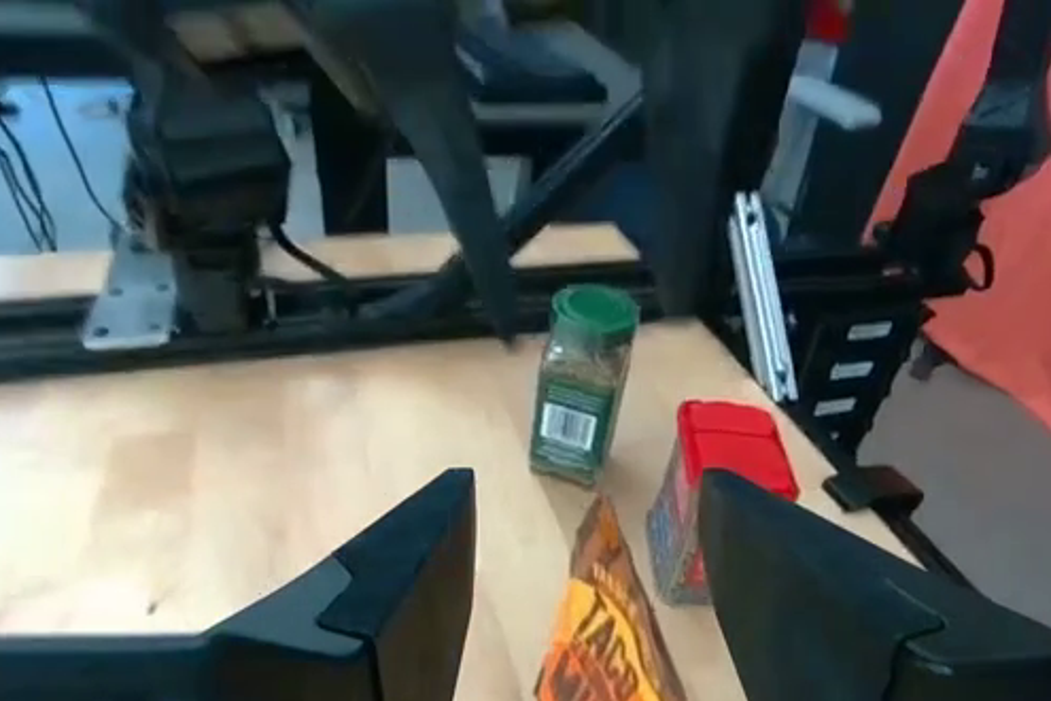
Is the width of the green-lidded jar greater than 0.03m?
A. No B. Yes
B
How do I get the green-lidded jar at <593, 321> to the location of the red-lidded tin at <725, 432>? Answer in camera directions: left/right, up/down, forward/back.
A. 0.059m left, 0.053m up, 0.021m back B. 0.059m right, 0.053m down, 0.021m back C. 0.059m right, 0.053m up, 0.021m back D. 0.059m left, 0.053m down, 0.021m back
B
